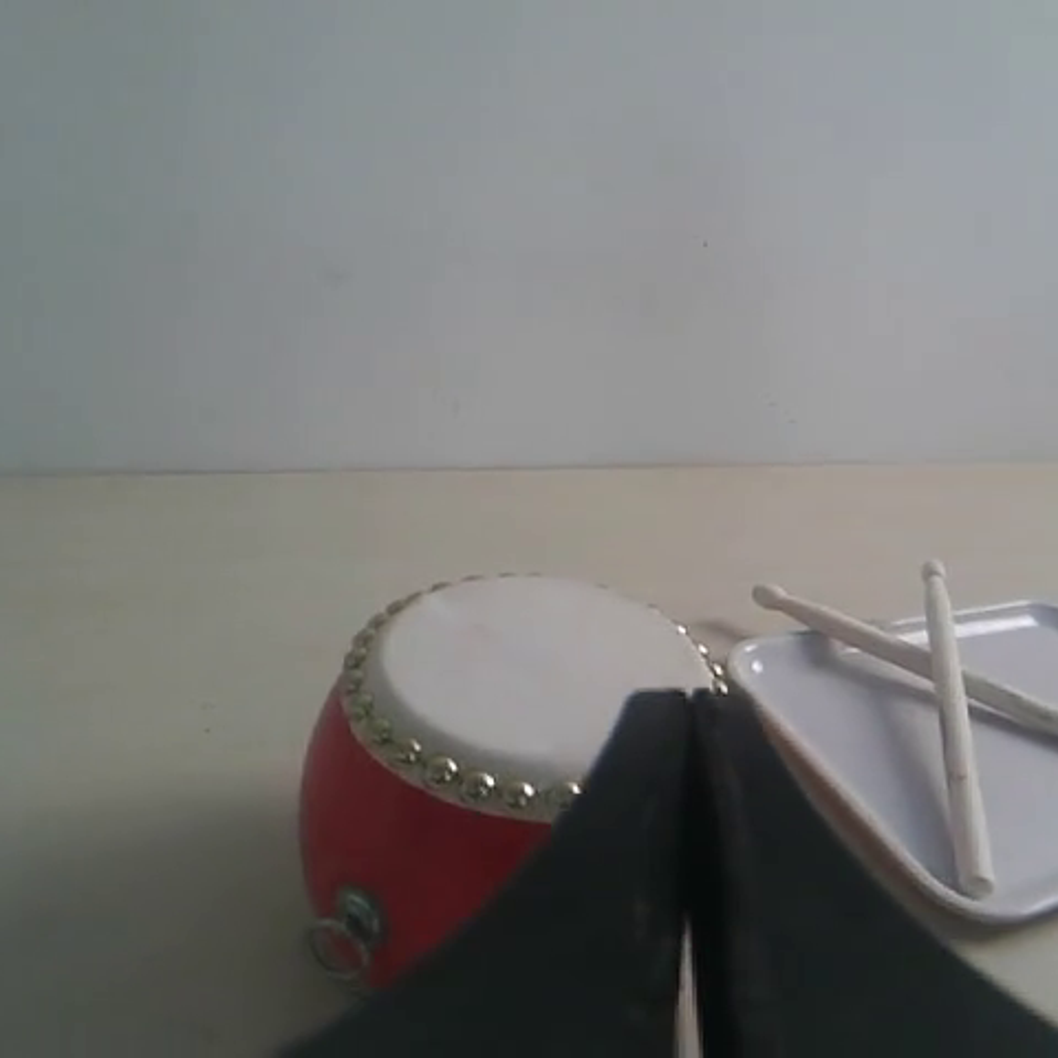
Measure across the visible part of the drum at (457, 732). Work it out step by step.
Actual size ≈ 13.2 cm
Edge pixels: (304, 876), (611, 590)
Size in pixels = √((611 − 304)² + (876 − 590)²) = 420 px
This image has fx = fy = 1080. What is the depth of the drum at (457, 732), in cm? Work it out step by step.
Distance from the camera = focal length × actual size / size in pixels = 1080 × 13.2 / 420 = 33.9 cm
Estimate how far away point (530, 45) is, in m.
0.62
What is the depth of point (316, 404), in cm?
66.7
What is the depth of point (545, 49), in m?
0.62
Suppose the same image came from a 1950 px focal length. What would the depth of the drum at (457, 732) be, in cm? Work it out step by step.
Distance from the camera = focal length × actual size / size in pixels = 1950 × 13.2 / 420 = 61.3 cm
